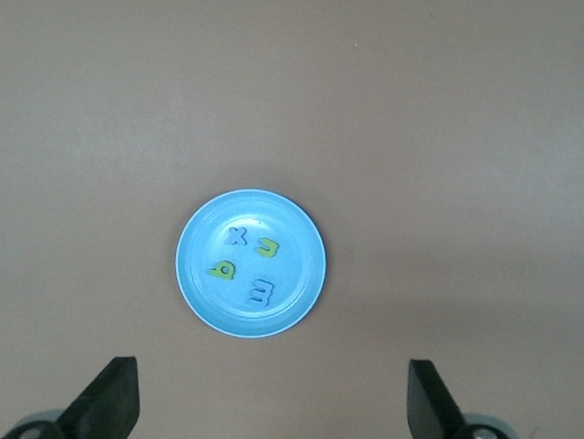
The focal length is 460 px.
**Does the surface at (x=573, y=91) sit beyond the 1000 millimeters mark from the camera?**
no

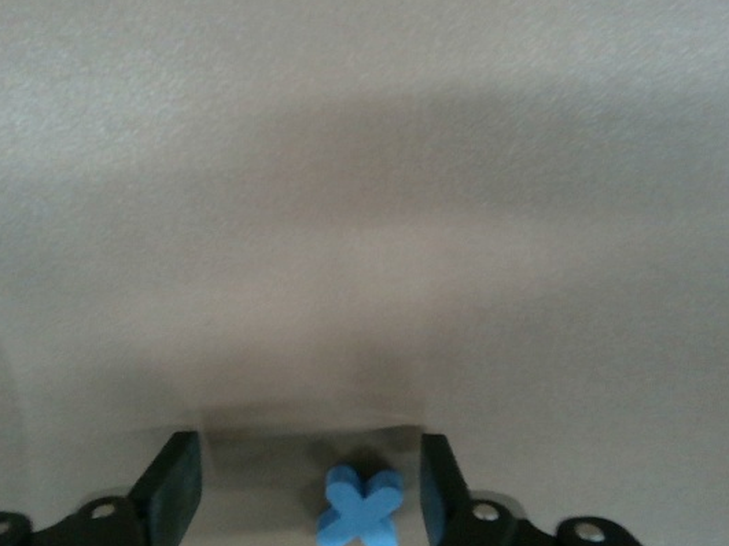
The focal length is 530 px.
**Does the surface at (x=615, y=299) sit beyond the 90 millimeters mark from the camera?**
yes

